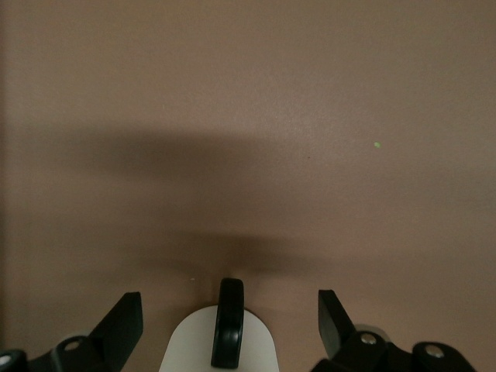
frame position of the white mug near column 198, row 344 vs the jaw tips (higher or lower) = lower
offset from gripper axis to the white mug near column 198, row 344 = left 0.9 inches, down 2.0 inches
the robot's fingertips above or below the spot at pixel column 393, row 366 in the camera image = above
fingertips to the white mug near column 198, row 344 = 2.5 inches
